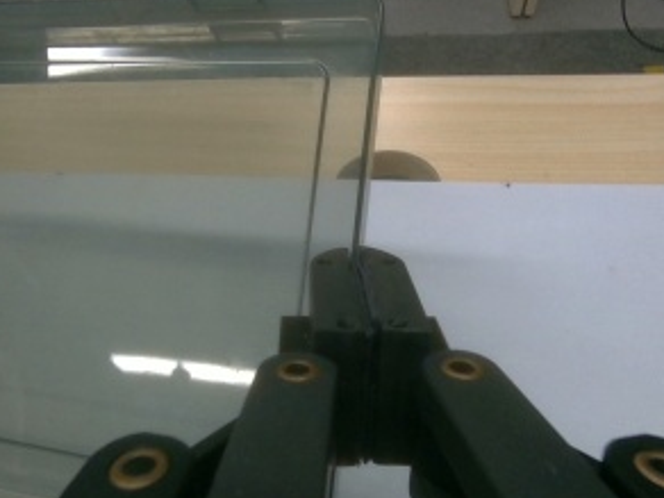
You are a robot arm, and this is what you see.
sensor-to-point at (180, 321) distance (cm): 17.5
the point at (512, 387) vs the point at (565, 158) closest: point at (512, 387)
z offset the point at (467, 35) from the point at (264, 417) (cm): 133.9
